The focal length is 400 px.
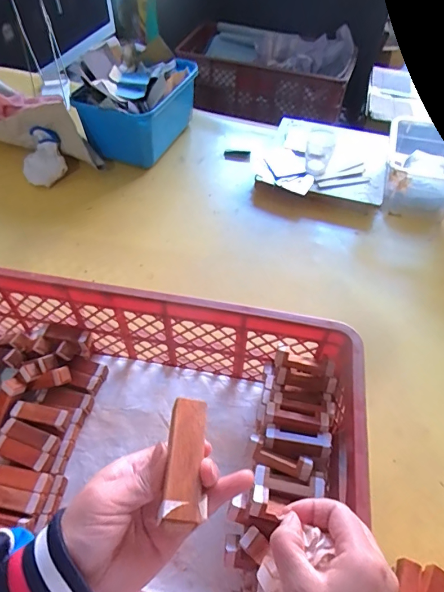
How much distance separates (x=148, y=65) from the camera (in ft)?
3.337

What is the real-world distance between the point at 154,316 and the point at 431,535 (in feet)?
1.523

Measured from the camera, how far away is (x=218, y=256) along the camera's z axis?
2.632 feet

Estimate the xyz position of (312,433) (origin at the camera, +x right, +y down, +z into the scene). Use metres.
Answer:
(0.110, 0.167, 0.482)

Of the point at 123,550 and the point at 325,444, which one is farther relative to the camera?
the point at 325,444

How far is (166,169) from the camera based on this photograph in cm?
99.6

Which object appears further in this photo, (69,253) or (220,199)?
(220,199)

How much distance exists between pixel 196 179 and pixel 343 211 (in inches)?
14.02

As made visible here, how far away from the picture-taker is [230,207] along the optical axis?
912mm

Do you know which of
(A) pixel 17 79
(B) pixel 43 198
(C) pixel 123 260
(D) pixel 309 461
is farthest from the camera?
(A) pixel 17 79

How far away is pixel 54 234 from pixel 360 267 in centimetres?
65.4

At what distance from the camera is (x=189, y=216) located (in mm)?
881

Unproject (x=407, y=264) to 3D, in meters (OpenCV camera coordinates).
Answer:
(0.392, -0.068, 0.841)

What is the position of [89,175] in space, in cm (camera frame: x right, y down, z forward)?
(-31.2, -28.3, 93.3)

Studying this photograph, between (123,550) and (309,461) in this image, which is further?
(309,461)

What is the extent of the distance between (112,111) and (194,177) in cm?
23.2

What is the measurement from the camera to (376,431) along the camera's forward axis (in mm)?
602

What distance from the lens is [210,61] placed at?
143.0 cm

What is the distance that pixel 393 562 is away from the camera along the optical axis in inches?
19.35

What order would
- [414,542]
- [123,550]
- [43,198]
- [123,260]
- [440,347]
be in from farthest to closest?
[43,198], [123,260], [440,347], [414,542], [123,550]

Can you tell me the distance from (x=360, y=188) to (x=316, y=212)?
4.82 inches

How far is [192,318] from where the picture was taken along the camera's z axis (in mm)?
540

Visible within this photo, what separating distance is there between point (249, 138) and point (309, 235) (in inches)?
14.53
